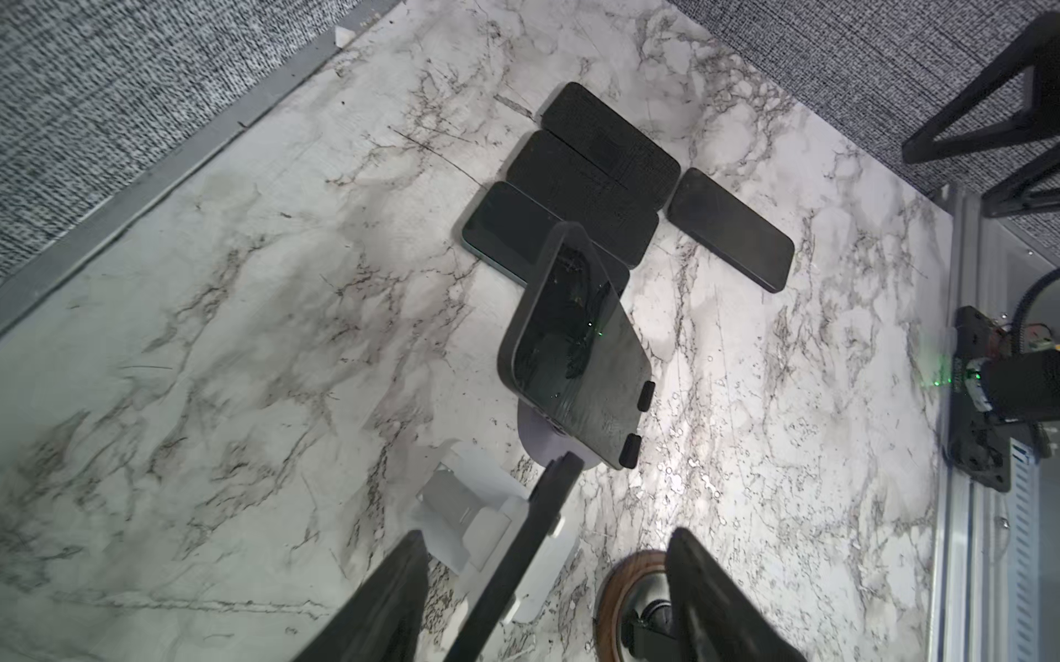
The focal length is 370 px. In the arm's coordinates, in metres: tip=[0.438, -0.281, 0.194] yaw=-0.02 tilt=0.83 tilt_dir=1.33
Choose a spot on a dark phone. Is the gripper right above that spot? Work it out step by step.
Dark phone: pixel (511, 561)
Where the gripper would land: (528, 543)
Error right in the image ≈ -0.005 m
Error up in the image ≈ -0.005 m
Image right, in the arm's axes = (cos(yaw), sin(yaw)) = (cos(-0.02), sin(-0.02)) = (1.000, -0.020)
Image up, in the arm's axes = (-sin(yaw), cos(yaw)) = (0.020, 1.000)
Move = error right · image right + error up · image up = -0.005 · (1.000, -0.020) + (-0.005) · (0.020, 1.000) = (-0.005, -0.005) m
New position = tip + move = (0.438, -0.281) + (-0.005, -0.005) = (0.433, -0.286) m
Length of the move = √((-0.005)² + (-0.005)²) = 0.007 m
Lined up (within 0.02 m)? 0.007 < 0.02, so yes
